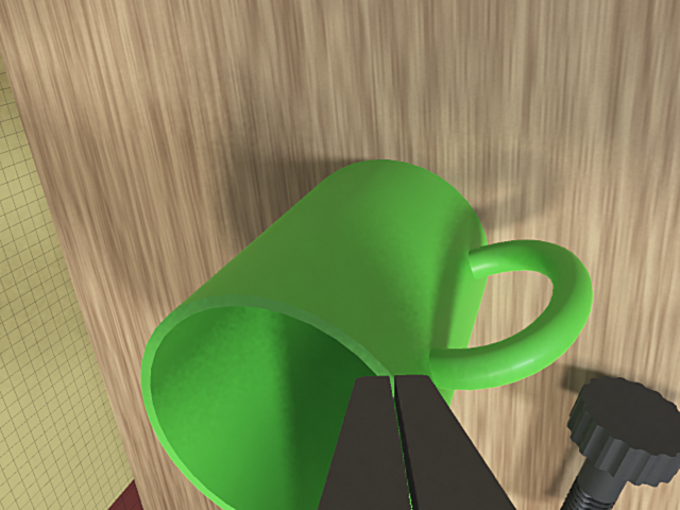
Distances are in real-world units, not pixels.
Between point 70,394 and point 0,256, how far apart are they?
203 millimetres

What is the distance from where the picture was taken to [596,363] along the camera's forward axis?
0.743 ft

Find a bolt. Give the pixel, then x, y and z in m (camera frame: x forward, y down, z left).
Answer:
(621, 441), at (0.196, 0.061, -0.092)

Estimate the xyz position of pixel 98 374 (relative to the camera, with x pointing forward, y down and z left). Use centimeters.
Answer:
(78.0, 15.7, 31.7)

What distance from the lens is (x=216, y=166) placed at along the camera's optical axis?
0.814 feet

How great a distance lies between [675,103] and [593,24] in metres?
0.035

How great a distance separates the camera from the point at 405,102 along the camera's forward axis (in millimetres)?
209

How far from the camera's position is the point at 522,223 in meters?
0.213

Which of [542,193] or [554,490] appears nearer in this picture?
[542,193]

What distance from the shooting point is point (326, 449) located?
19.3cm

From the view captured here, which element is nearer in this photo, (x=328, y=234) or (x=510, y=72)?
(x=328, y=234)

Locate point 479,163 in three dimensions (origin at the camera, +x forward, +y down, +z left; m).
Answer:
(0.209, -0.032, -0.049)

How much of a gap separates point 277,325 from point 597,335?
11.9cm

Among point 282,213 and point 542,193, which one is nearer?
point 542,193

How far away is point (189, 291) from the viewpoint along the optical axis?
28.4 centimetres

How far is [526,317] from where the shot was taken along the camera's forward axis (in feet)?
0.749

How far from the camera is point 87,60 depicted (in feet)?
0.812

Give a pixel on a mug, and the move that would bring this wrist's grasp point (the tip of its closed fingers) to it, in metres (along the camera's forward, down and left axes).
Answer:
(359, 287), offset (0.028, -0.017, 0.005)

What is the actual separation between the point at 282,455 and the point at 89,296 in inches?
6.71
